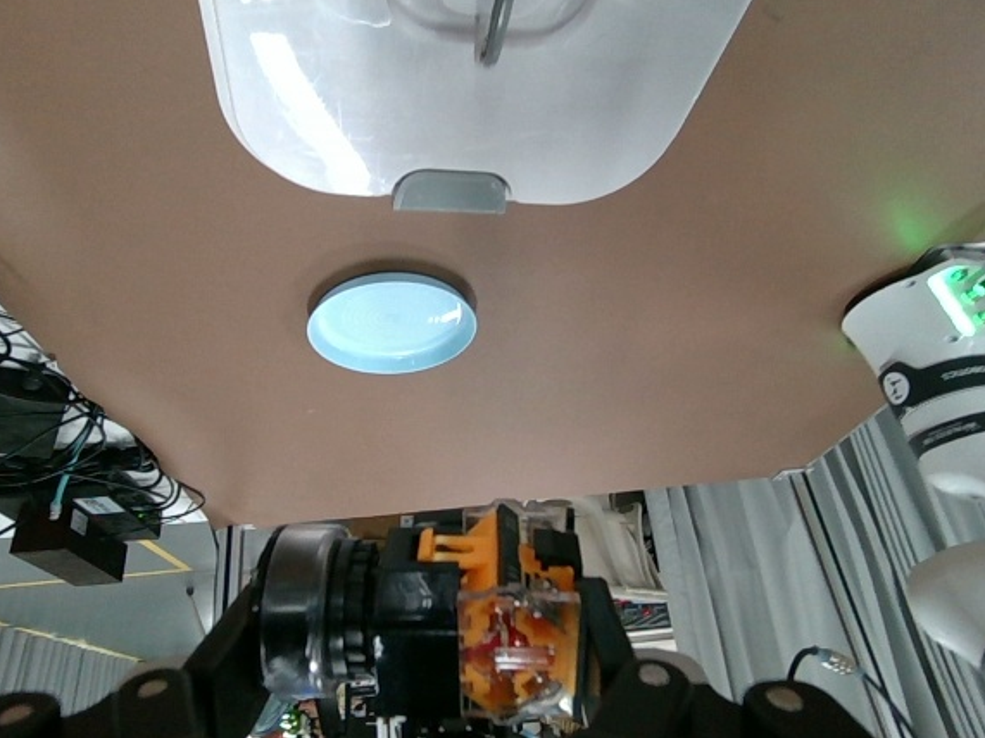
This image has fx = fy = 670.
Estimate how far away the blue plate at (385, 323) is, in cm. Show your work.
Real size ≈ 18.1 cm
Edges: (309, 323), (476, 323)
Size in pixels = 476 - 309 = 167 px
Distance from the camera = focal length · real size / size in pixels = 670 · 18.1 / 167 = 72.6 cm
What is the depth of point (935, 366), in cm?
72.1
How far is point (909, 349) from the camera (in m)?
0.745
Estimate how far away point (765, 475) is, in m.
1.380
